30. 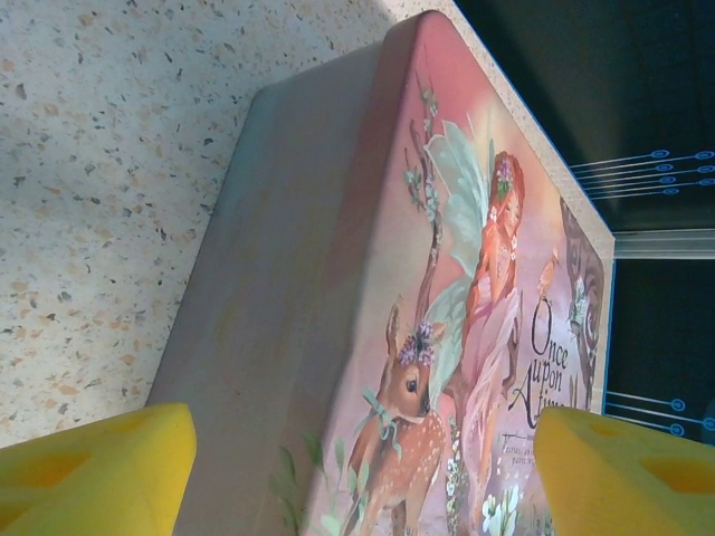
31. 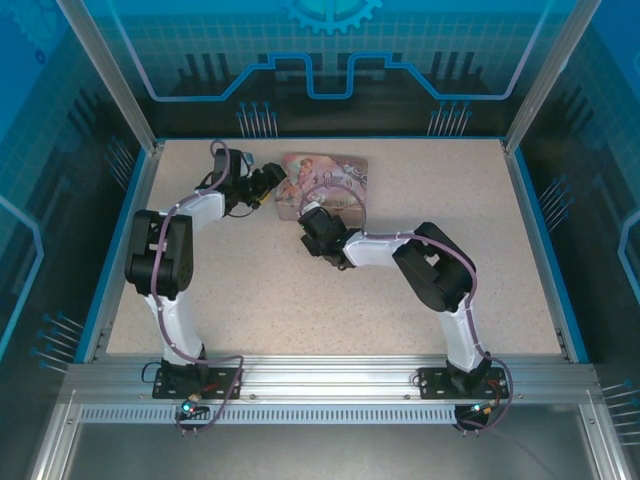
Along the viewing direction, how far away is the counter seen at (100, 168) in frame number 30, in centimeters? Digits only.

14

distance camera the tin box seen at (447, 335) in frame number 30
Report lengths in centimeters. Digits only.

14

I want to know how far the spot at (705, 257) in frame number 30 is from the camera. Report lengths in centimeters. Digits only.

67

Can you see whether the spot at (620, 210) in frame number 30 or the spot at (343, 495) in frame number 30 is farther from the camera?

spot at (620, 210) in frame number 30

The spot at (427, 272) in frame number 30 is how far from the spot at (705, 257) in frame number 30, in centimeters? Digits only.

76

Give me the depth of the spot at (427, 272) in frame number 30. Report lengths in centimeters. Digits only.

13

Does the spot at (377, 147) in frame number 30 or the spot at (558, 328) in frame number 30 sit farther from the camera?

spot at (558, 328) in frame number 30

